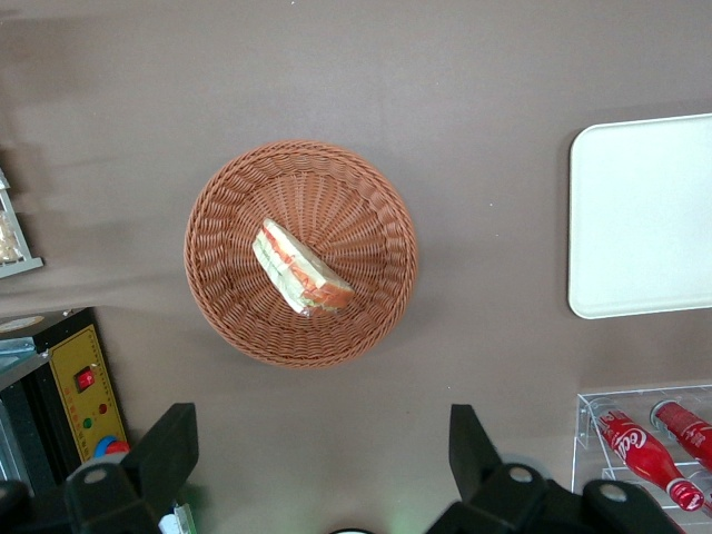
- the reddish-brown basket near (x=319, y=189) offset left or right (m): 0.04 to the left
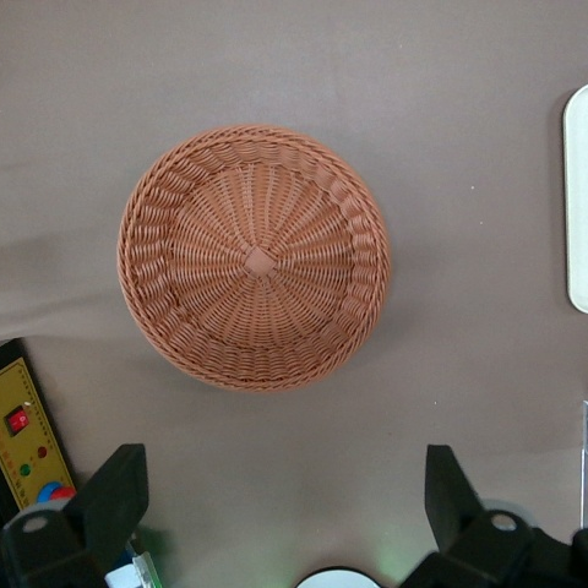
- the reddish-brown basket near (x=255, y=257) offset left or right (m): 0.07 to the left
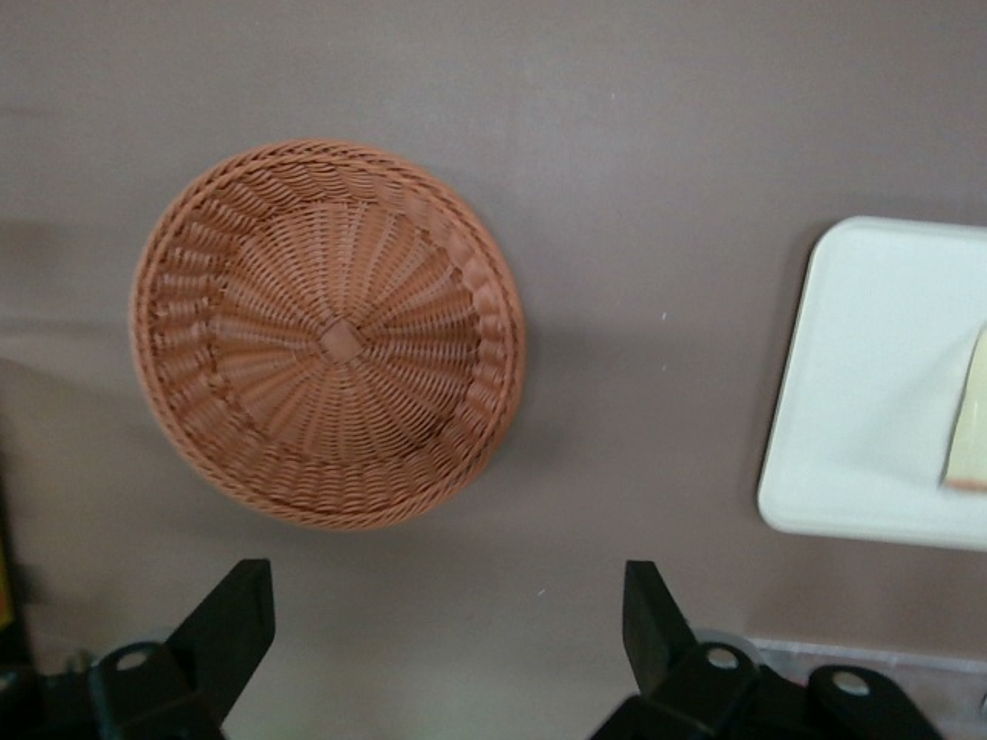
- the reddish-brown basket near (x=327, y=319) offset left or right (m): 0.12 to the left
